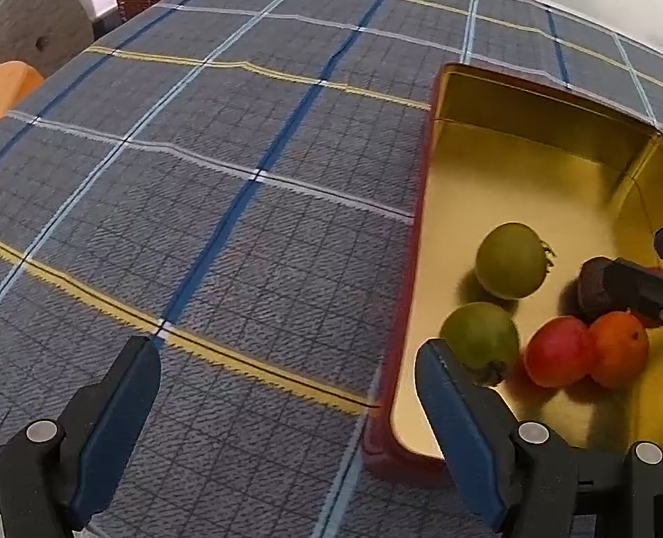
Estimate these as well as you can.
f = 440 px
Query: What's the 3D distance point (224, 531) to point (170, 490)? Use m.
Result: 0.028m
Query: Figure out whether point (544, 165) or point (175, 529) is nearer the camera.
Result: point (175, 529)
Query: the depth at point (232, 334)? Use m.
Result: 0.196m
